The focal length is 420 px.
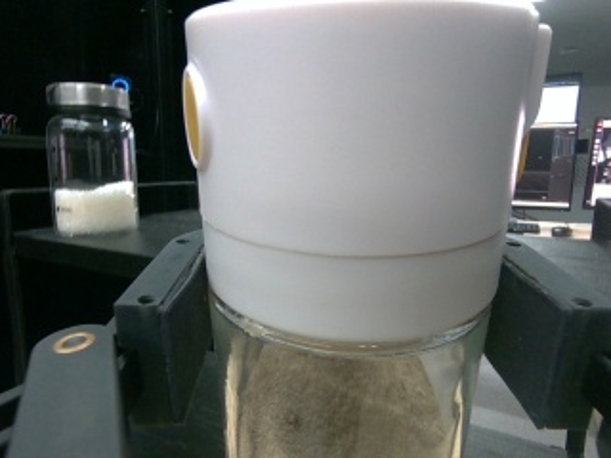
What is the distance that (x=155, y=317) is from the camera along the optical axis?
6.9 cm

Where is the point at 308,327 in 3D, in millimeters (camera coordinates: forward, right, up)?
(64, 0, -15)

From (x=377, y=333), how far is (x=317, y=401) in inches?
0.62

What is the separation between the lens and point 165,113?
4.465ft

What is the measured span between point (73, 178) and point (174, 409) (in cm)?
24.8

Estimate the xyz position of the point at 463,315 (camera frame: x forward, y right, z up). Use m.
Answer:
(0.068, 0.026, -0.014)

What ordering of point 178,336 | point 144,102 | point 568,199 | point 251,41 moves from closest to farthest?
1. point 251,41
2. point 178,336
3. point 144,102
4. point 568,199

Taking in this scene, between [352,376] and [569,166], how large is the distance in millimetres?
1961

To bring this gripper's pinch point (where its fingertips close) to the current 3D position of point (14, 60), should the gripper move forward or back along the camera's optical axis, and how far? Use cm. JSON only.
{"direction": "forward", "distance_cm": 98.8}

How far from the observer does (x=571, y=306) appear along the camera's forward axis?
0.068m

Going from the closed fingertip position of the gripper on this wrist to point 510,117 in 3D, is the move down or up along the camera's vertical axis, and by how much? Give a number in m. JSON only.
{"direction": "up", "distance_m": 0.023}

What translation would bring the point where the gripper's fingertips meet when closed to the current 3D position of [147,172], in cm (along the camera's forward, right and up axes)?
(128.9, -54.1, 19.7)

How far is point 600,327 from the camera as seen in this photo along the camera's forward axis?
6.8 cm

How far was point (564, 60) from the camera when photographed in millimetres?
3629

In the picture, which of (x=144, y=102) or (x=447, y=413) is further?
(x=144, y=102)

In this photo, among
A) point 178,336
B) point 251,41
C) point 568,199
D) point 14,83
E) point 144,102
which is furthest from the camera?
point 568,199

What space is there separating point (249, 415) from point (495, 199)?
5.6cm

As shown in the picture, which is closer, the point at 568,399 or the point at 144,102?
the point at 568,399

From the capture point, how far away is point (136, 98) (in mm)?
1369

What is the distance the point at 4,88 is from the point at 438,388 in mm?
1358

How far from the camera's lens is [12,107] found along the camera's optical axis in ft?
3.621

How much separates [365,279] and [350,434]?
1.09 inches

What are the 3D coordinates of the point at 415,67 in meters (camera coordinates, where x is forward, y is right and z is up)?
(0.051, 0.014, 0.020)

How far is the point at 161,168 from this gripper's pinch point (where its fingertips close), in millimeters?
1374

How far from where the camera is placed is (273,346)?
67mm

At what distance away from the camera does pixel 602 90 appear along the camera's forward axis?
375.7 centimetres

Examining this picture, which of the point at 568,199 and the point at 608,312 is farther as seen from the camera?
the point at 568,199
